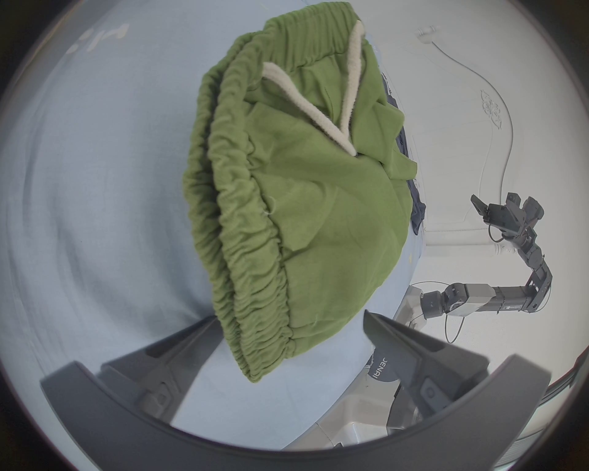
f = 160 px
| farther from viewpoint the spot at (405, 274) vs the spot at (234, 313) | spot at (405, 274) |
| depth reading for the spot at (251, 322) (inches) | 2.4 |
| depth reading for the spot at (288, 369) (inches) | 4.1 |
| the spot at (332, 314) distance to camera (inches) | 3.9 |
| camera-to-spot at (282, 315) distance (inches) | 3.2 |
